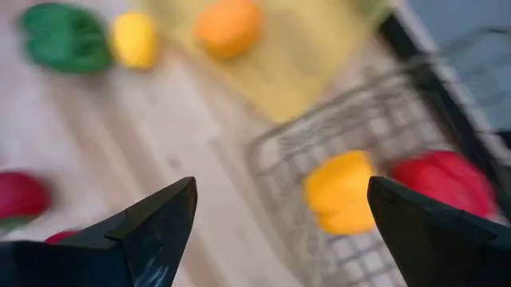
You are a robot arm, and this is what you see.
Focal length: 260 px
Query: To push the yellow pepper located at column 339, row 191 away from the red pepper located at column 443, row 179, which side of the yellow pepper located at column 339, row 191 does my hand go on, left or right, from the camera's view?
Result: right
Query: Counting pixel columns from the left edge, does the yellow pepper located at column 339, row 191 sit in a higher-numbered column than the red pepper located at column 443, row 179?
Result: no
